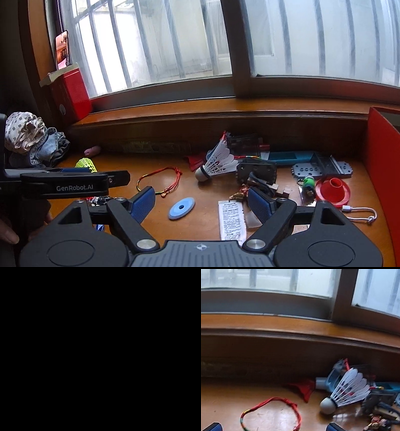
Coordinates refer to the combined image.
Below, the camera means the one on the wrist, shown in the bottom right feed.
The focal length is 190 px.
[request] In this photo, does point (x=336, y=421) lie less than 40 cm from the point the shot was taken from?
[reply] Yes
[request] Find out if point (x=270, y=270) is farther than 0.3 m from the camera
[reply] Yes
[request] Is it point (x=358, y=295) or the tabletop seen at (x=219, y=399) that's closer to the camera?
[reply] The tabletop seen at (x=219, y=399) is the nearer one.
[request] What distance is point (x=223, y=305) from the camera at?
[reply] The camera is 42.3 cm from point (x=223, y=305).
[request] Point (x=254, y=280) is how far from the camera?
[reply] Somewhere near 51.5 cm.
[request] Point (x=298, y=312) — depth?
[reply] The depth is 46.1 cm.
